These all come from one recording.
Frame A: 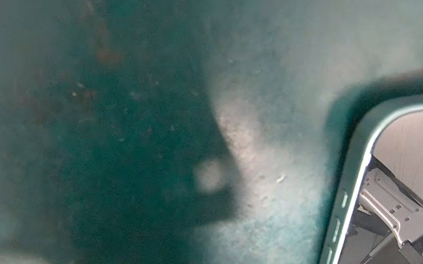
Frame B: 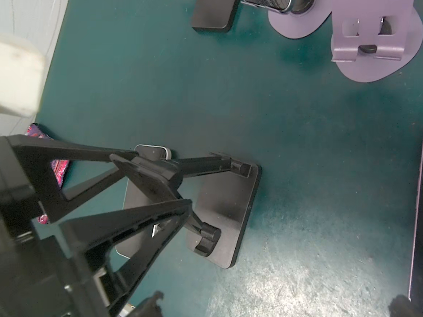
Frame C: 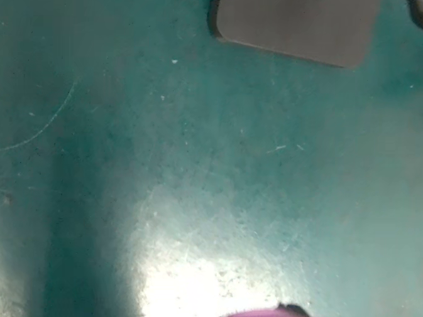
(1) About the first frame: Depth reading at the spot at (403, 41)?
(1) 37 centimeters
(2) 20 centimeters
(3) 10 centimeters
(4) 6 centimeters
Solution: (3)
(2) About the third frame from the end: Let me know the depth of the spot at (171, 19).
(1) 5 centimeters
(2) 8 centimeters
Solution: (2)
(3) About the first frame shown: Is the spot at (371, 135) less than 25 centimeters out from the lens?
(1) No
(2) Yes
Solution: (2)
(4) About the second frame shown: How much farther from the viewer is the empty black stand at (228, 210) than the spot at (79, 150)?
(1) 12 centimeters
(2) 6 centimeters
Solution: (2)
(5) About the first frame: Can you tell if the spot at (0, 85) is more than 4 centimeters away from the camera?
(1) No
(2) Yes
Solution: (2)
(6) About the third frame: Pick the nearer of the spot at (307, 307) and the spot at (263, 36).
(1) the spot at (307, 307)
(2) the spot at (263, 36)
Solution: (2)
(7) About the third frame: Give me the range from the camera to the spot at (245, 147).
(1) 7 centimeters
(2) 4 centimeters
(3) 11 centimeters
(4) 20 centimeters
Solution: (4)
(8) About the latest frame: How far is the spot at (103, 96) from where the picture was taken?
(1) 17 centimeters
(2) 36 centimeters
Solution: (1)
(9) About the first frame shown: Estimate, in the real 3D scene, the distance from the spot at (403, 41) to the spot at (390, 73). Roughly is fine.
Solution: 1 centimeter.
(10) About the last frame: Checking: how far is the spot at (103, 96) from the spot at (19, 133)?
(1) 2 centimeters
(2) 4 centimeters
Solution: (2)
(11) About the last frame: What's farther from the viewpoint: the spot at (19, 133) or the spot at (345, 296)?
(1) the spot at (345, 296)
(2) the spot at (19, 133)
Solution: (1)
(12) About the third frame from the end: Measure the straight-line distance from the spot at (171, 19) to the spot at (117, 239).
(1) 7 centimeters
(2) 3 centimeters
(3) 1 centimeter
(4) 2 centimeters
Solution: (1)
